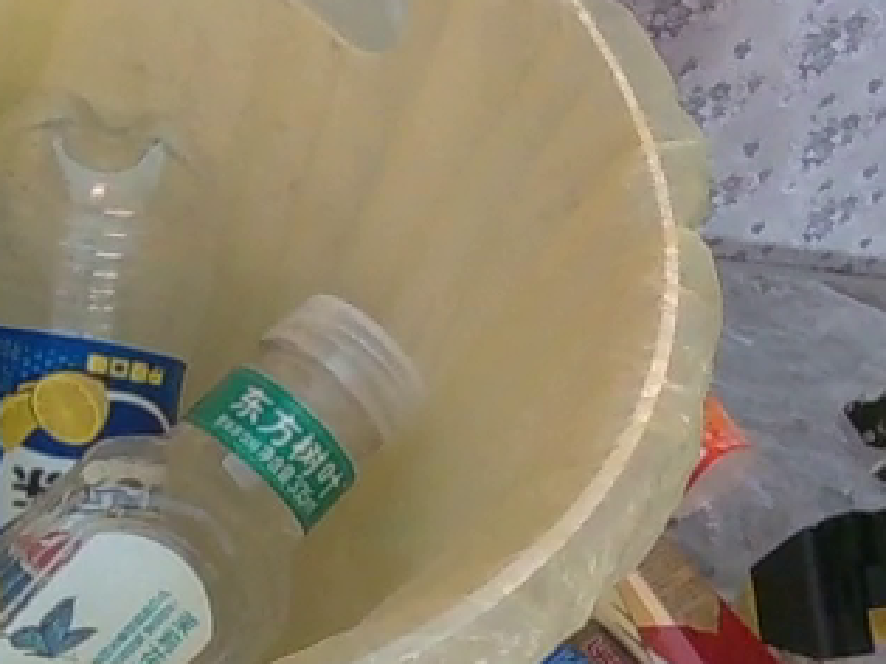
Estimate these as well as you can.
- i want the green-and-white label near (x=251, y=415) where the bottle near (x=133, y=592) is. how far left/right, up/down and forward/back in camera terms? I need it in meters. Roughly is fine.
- Left 0.02 m, down 0.04 m, back 0.03 m.
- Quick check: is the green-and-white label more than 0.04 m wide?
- No.
